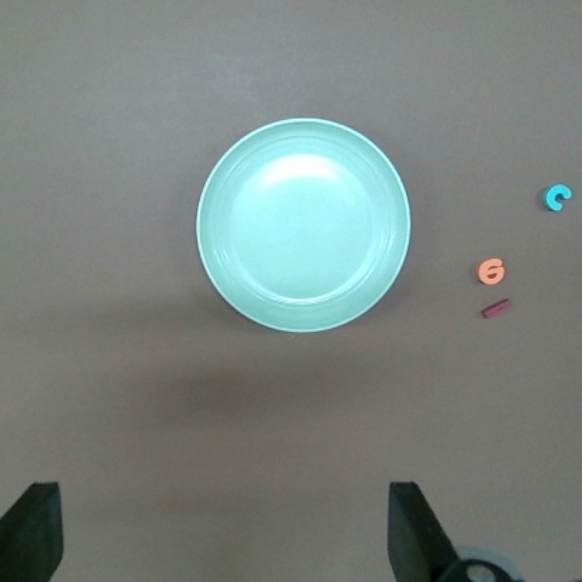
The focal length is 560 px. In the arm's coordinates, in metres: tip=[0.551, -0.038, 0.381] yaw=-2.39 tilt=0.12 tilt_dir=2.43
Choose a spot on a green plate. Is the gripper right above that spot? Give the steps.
Green plate: at (303, 213)
Spot straight below the gripper: (246, 269)
Error right in the image ≈ 0.056 m
Error up in the image ≈ 0.051 m
Image right, in the arm's axes = (cos(yaw), sin(yaw)) = (cos(-2.39), sin(-2.39)) = (-0.731, -0.683)
Image up, in the arm's axes = (-sin(yaw), cos(yaw)) = (0.683, -0.731)
Move = error right × image right + error up × image up = 0.056 × (-0.731, -0.683) + 0.051 × (0.683, -0.731) = (-0.006, -0.076) m
Target = tip + move = (0.551, -0.038) + (-0.006, -0.076) = (0.545, -0.114) m
Length of the move = √((-0.006)² + (-0.076)²) = 0.076 m
Lined up (within 0.02 m)? 0.076 ≥ 0.02, so no
